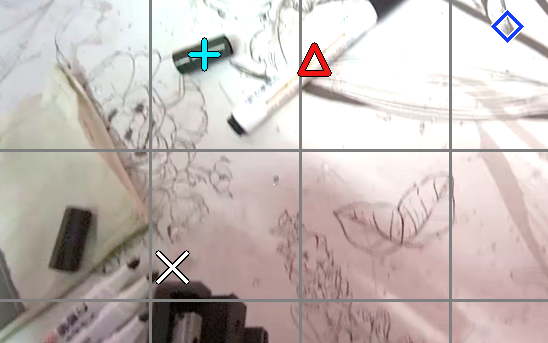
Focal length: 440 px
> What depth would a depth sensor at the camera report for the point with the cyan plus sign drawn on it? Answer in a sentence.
The point with the cyan plus sign drawn on it is at a depth of 29.6 centimeters.
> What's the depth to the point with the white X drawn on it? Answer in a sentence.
The camera's distance to the point with the white X drawn on it comes out to 26.8 centimeters.
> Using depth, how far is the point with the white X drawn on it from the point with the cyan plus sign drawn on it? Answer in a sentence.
Taking depth into account, the point with the white X drawn on it and the point with the cyan plus sign drawn on it are 12.2 centimeters apart.
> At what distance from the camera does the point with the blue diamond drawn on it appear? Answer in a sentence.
Measured from the camera, the point with the blue diamond drawn on it is 22.9 centimeters away.
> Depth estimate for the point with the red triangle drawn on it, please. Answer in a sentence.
Relative to the camera, the point with the red triangle drawn on it sits at a depth of 26.0 centimeters.
